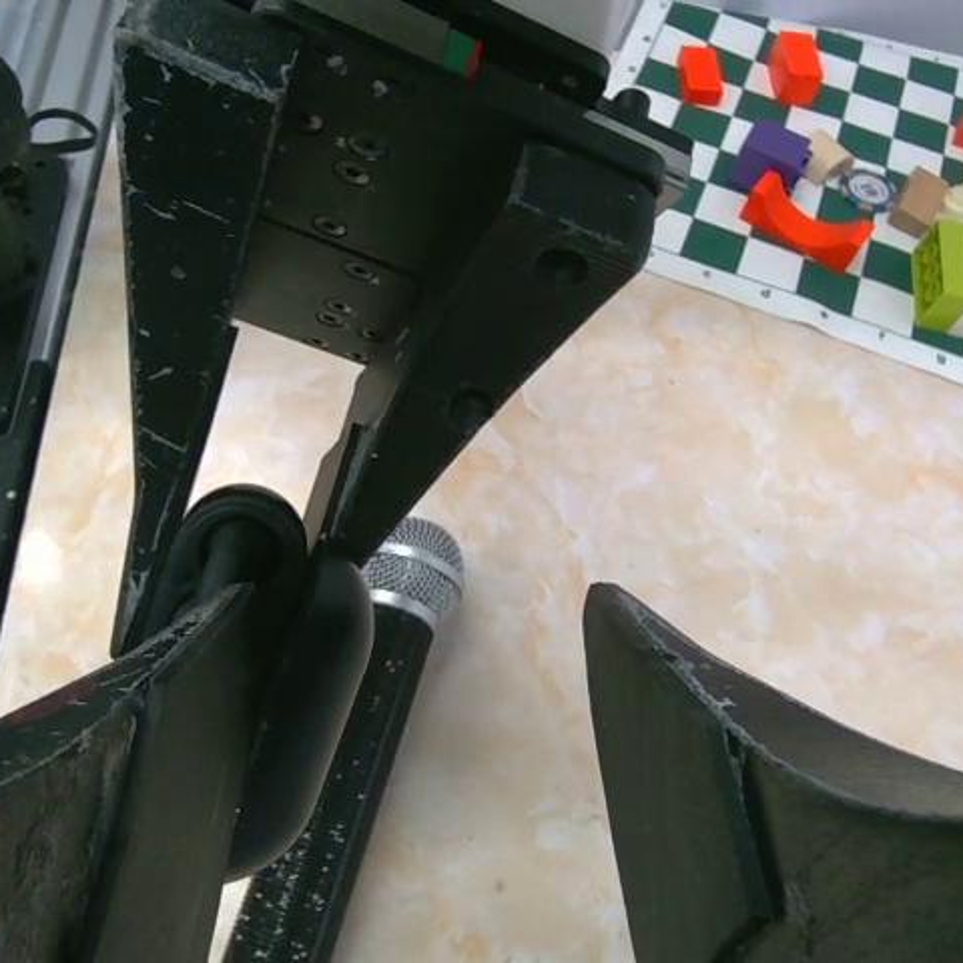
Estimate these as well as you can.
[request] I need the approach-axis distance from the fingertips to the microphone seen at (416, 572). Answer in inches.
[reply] About 5.2in.
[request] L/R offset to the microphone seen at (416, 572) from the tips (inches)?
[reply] 0.3in left.
